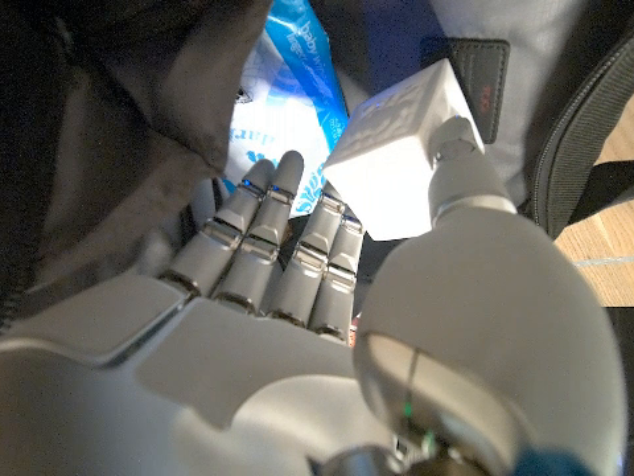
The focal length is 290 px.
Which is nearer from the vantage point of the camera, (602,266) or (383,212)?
(383,212)

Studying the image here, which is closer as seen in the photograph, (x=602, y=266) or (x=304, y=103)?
(x=304, y=103)

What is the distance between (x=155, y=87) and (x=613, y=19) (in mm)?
179

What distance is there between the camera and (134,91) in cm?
11.8

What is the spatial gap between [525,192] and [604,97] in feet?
0.242

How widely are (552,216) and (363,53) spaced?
14.1cm

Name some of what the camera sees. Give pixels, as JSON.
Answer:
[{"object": "small white package", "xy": [402, 151]}]

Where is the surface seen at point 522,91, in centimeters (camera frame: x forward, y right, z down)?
(14.5, 10.1, -6.6)

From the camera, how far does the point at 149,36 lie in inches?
4.28

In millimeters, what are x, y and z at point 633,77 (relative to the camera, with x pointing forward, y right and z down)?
(122, 131, -61)

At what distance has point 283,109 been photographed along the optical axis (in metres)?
0.196

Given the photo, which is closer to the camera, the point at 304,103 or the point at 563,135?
the point at 563,135

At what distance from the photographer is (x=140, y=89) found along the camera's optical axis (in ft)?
0.385

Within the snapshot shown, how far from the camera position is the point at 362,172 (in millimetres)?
119

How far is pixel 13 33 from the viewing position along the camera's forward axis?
3.74 inches

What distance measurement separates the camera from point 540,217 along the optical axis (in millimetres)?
171

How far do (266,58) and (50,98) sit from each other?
9.9cm

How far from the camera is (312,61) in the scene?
16.1cm
